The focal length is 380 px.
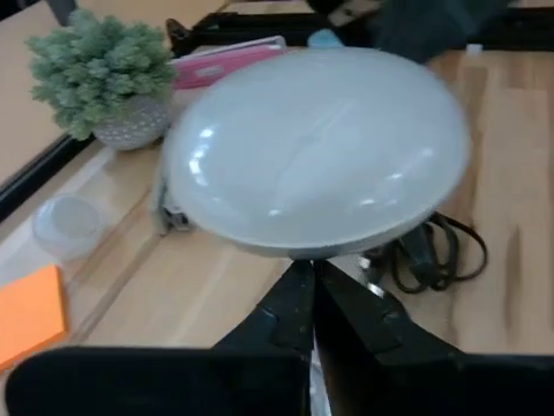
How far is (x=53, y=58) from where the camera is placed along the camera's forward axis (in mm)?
342

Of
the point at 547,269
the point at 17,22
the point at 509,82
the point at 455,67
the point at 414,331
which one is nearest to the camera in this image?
the point at 414,331

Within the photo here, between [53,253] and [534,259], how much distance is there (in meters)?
0.379

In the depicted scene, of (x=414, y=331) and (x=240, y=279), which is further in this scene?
(x=240, y=279)

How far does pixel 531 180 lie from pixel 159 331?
1.038ft

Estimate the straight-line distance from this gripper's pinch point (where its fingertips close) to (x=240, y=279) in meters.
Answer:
0.187

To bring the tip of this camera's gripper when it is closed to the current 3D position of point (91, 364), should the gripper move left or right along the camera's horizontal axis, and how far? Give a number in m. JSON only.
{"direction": "left", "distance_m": 0.024}

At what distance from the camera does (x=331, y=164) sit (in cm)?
10.6

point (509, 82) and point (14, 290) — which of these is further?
point (509, 82)

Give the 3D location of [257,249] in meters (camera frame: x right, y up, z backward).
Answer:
(-0.005, -0.011, -0.099)

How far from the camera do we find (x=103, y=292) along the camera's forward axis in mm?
302

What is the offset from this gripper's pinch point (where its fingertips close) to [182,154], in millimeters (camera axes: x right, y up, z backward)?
(-37, 37, -8)

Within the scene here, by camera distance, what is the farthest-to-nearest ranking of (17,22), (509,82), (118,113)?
(17,22)
(509,82)
(118,113)

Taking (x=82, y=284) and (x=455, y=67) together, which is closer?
(x=82, y=284)

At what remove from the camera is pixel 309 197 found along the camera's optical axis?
102 mm

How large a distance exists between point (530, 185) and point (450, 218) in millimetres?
76

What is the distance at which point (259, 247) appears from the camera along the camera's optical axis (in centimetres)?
9.8

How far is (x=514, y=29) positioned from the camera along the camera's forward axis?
448mm

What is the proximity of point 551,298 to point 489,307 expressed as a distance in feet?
0.125

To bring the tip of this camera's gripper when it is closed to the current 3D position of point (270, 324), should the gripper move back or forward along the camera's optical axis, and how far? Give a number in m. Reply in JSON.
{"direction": "back", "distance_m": 0.043}

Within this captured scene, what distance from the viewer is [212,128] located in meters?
0.123

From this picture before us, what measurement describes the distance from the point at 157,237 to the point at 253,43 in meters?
0.304

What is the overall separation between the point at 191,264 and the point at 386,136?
234mm

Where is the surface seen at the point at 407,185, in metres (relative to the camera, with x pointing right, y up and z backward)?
(0.034, 0.006, -0.099)

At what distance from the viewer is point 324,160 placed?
0.352ft

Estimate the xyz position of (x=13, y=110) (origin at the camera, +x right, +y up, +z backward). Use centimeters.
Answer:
(-43.3, 16.0, -59.7)

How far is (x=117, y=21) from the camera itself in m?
0.367
